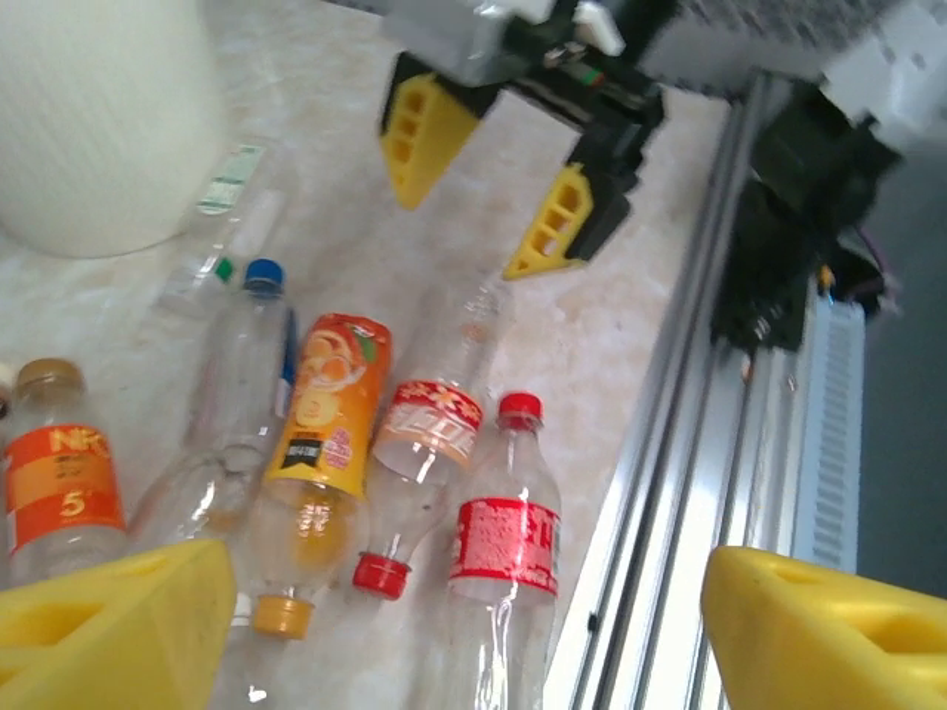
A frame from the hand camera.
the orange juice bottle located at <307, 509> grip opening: 5.7 centimetres
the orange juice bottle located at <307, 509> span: 19.8 centimetres
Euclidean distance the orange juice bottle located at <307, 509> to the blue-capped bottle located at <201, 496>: 6.9 centimetres
